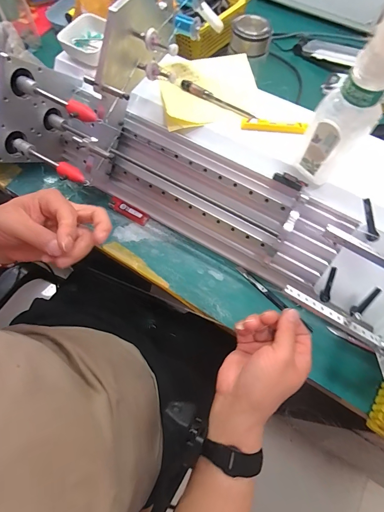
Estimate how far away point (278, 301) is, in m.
0.460
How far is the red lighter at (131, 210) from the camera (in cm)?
52.2
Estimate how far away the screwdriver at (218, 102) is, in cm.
44.6
